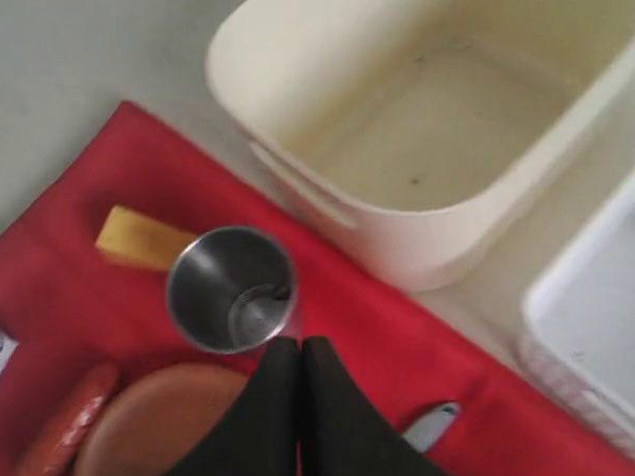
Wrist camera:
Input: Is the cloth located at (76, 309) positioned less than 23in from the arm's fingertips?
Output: Yes.
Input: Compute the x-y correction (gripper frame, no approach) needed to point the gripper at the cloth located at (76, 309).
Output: Left by 6.5in; down by 4.7in.
